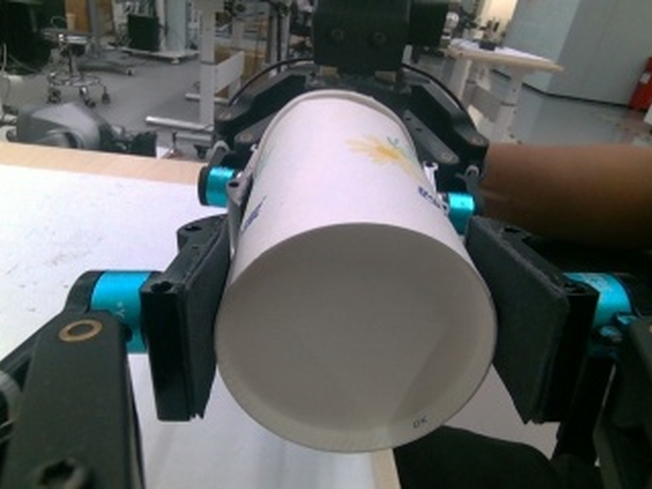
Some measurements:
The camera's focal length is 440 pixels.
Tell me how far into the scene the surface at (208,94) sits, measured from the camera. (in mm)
I'd say 2509 millimeters.
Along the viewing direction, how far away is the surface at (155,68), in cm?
Maybe 410.9 centimeters.
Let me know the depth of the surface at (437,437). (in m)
It's 0.377 meters away.
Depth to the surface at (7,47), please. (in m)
Approximately 3.225 meters.
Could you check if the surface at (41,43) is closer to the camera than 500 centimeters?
Yes
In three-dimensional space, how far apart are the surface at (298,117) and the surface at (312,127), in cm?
Straight line: 2.5 centimeters.
